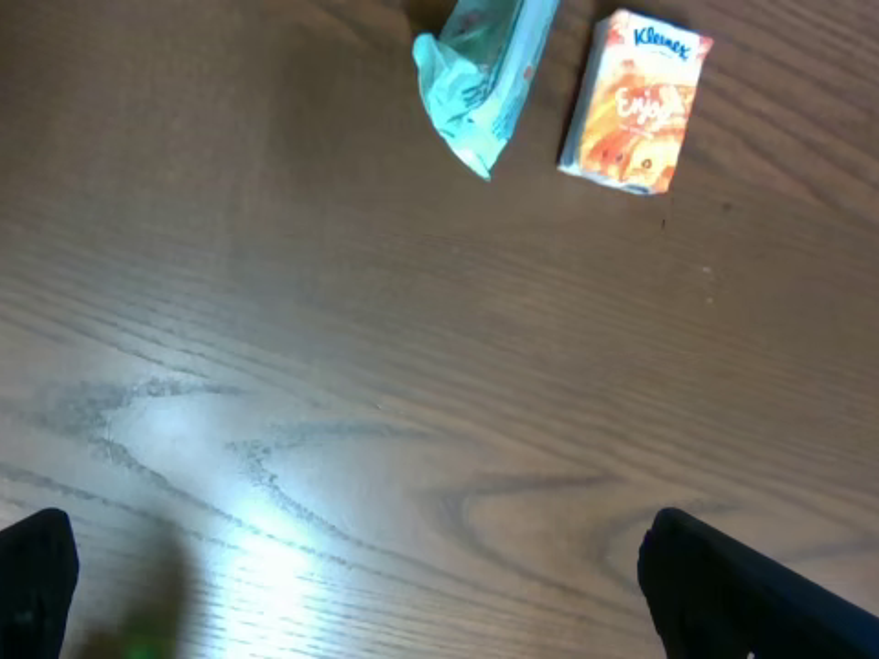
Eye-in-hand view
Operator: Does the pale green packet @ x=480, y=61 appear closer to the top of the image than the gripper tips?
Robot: Yes.
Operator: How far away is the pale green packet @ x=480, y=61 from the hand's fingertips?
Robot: The distance separating the pale green packet @ x=480, y=61 from the fingertips is 23.6 cm.
